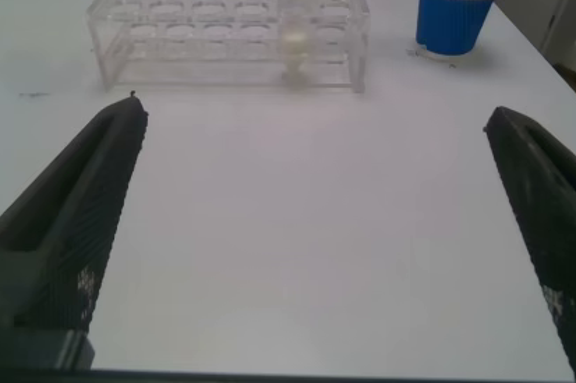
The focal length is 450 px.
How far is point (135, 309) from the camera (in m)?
0.251
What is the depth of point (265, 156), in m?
0.346
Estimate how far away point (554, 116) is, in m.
0.387
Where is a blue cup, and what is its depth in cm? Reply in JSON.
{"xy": [446, 36], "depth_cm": 44.2}
